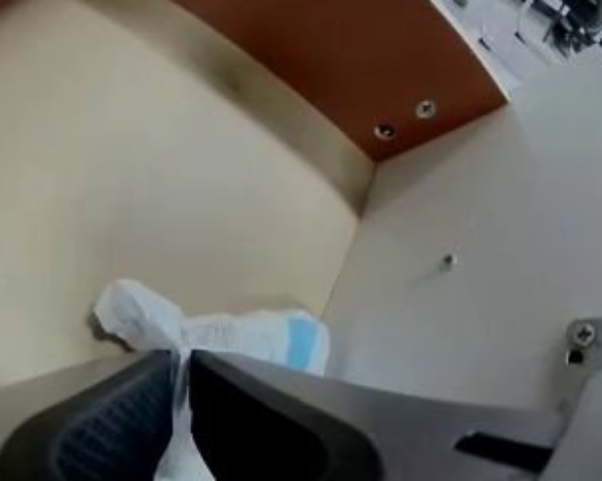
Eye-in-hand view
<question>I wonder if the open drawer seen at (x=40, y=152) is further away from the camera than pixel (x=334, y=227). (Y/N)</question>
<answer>N.</answer>
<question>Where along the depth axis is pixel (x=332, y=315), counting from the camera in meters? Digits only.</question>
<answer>0.20</answer>
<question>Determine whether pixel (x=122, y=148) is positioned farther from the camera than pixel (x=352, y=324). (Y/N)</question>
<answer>N.</answer>
